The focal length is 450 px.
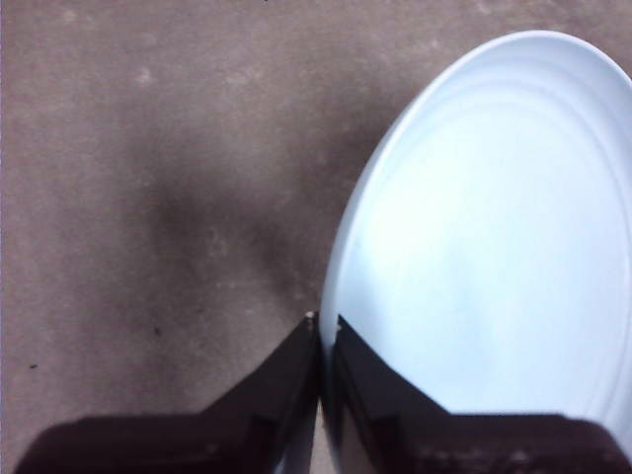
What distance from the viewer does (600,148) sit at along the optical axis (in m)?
0.199

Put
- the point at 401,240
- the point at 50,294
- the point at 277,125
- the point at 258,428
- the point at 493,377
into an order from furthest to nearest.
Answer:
the point at 277,125
the point at 50,294
the point at 493,377
the point at 401,240
the point at 258,428

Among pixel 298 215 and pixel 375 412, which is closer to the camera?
pixel 375 412

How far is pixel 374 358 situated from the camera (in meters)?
0.100

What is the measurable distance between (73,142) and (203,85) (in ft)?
0.348

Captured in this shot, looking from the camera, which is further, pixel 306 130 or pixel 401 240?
pixel 306 130

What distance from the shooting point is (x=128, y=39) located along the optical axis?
36.4 cm

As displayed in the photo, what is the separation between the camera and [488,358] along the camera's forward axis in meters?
0.177

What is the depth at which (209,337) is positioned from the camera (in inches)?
11.66

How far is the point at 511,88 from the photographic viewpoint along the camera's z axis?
0.168 metres

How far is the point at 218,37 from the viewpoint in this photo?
0.379 m

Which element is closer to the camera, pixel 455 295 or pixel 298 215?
pixel 455 295

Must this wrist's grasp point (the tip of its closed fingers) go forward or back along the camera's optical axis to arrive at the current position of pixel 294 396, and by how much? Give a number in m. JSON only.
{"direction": "back", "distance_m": 0.046}

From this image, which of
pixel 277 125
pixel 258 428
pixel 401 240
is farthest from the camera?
pixel 277 125

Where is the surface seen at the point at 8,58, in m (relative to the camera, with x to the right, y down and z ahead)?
(-0.240, -0.136, 0.340)

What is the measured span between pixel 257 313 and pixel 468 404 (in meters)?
0.167

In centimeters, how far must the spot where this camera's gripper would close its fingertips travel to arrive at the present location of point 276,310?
18.0

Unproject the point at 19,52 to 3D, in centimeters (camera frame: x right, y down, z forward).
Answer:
(-23.3, -14.2, 34.3)

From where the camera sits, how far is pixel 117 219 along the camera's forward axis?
1.025 ft

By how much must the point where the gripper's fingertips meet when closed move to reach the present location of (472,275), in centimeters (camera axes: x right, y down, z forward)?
(5.7, -1.3, 3.9)

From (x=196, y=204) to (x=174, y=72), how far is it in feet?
0.384

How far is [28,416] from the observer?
0.869 ft

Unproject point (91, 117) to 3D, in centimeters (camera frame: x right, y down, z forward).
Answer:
(-17.2, -9.0, 33.5)

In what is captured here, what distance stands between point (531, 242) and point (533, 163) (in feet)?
0.107

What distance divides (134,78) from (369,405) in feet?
1.145

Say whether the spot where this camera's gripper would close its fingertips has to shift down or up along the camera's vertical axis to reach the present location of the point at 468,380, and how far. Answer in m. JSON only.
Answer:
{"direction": "down", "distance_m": 0.028}

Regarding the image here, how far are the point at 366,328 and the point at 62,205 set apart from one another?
0.257 meters
